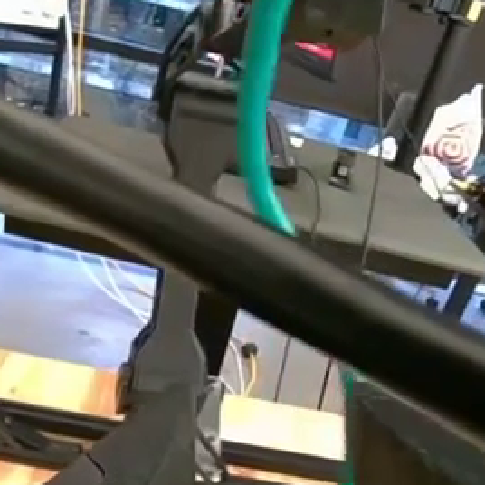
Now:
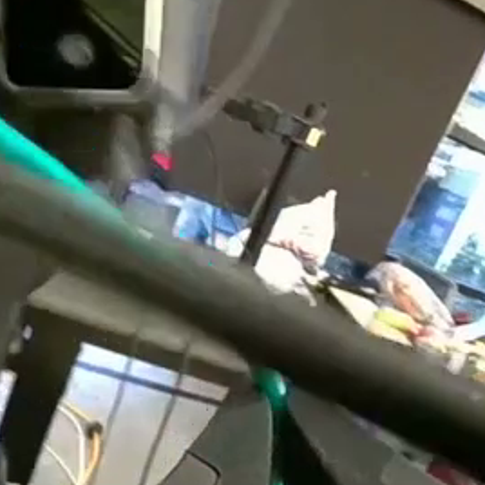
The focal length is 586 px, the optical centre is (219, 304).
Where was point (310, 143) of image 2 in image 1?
[470, 18]
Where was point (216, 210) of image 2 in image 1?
[351, 123]
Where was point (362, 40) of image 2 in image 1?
out of view
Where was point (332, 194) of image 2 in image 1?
[478, 89]
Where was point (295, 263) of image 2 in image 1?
[442, 168]
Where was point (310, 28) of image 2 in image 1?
out of view
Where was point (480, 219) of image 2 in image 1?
out of view
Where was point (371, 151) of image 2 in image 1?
out of view
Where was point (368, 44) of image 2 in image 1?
out of view
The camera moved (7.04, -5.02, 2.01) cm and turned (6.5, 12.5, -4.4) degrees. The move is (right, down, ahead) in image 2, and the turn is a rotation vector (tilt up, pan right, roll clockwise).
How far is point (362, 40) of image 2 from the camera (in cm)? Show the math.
In image 1: out of view, so can't triangulate
Depth ≈ 315.8 cm
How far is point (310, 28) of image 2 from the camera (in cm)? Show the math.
In image 1: out of view, so can't triangulate
Depth ≈ 310.8 cm
